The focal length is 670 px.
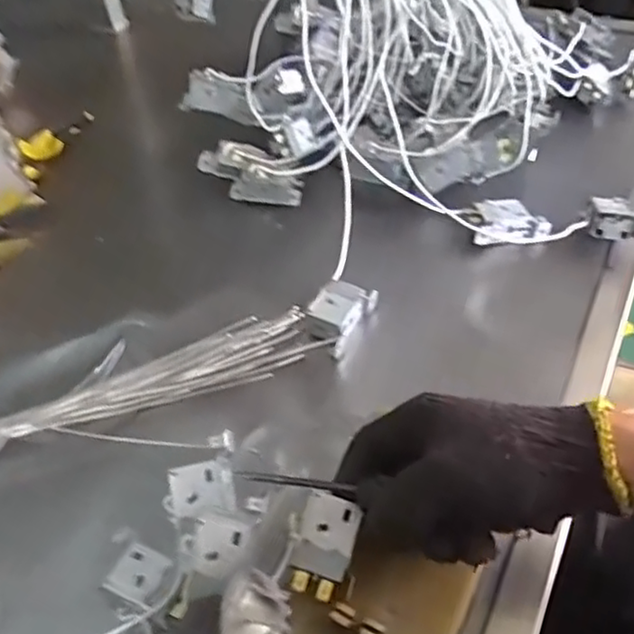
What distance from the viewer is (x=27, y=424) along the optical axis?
45.5cm

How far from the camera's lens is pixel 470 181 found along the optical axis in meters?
0.635

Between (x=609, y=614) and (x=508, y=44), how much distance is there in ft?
1.495

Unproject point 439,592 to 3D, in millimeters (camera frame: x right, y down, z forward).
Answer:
(70, 156, 379)

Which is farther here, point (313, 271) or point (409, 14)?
point (313, 271)

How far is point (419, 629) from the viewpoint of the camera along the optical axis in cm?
36.8

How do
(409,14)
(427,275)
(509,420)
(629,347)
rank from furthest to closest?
(629,347) > (427,275) > (409,14) > (509,420)

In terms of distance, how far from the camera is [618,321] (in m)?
0.570

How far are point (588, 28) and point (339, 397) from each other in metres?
0.508

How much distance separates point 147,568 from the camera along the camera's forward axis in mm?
381

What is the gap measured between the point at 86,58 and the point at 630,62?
0.723 metres

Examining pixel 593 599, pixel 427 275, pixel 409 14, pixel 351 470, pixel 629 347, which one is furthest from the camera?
pixel 629 347

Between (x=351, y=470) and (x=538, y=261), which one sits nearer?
(x=351, y=470)

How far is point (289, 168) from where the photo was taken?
64.1 cm

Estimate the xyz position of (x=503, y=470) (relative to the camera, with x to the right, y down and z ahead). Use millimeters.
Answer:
(90, 74, 322)

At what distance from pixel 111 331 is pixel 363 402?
0.208 meters

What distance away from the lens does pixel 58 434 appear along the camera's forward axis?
1.517 feet

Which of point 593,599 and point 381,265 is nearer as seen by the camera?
point 593,599

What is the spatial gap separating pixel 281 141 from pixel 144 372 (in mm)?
276

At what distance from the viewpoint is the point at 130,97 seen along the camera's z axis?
99.4cm

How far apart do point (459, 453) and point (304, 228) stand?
37.4 cm

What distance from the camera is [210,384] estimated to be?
0.490 meters

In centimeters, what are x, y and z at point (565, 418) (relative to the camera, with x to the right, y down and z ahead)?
(12.4, 5.1, 33.2)
